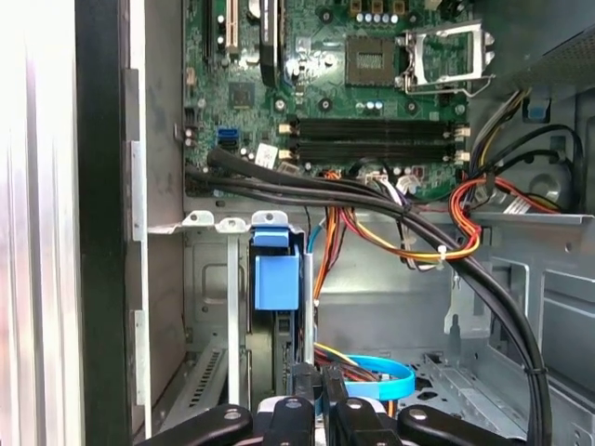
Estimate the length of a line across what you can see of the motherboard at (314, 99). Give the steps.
Actual size ≈ 24.4 cm
Endpoints: (184, 99), (466, 99)
Size in the image = 466 - 184 = 282 px
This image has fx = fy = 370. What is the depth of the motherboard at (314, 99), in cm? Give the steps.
Depth = focal length · actual size / size in the image = 370 · 24.4 / 282 = 32.0 cm
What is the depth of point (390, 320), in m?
0.345
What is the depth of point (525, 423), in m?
0.242
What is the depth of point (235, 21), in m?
0.302
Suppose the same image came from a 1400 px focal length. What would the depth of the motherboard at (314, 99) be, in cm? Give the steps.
Depth = focal length · actual size / size in the image = 1400 · 24.4 / 282 = 121.1 cm
